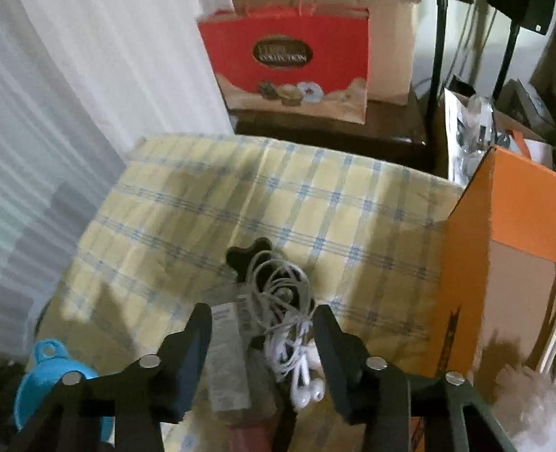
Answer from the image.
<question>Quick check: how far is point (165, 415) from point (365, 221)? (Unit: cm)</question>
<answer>roughly 20.4 centimetres</answer>
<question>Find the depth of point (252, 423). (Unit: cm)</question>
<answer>Depth: 13.4 centimetres.</answer>
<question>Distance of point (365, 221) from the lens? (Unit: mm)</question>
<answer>About 223 millimetres.</answer>
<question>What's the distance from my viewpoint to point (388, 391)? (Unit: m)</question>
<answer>I'd say 0.061 metres.</answer>
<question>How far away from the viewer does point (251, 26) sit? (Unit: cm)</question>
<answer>I'd estimate 40.3 centimetres.</answer>
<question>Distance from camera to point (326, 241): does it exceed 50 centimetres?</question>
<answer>No</answer>
